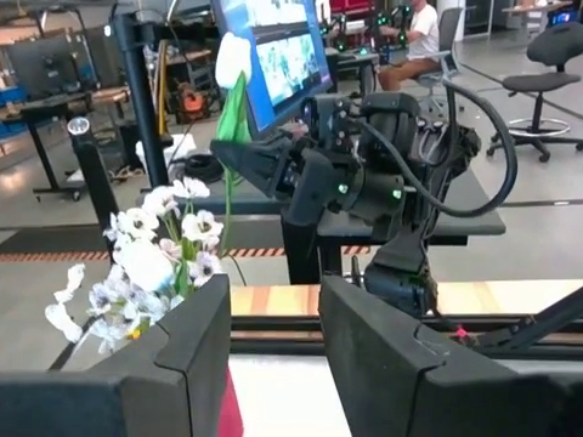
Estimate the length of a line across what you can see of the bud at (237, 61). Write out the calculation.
Physical span ≈ 3.2 cm
Opposite edges: (216, 61), (250, 61)
Span in the image = 250 - 216 = 34 px
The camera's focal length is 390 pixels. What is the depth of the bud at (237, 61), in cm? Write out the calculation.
Distance from the camera = focal length * physical span / span in the image = 390 * 3.2 / 34 = 36.7 cm
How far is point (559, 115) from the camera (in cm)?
369.4
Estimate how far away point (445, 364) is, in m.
0.059
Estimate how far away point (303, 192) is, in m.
0.334
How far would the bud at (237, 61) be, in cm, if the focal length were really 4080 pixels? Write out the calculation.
Distance from the camera = focal length * physical span / span in the image = 4080 * 3.2 / 34 = 384.0 cm
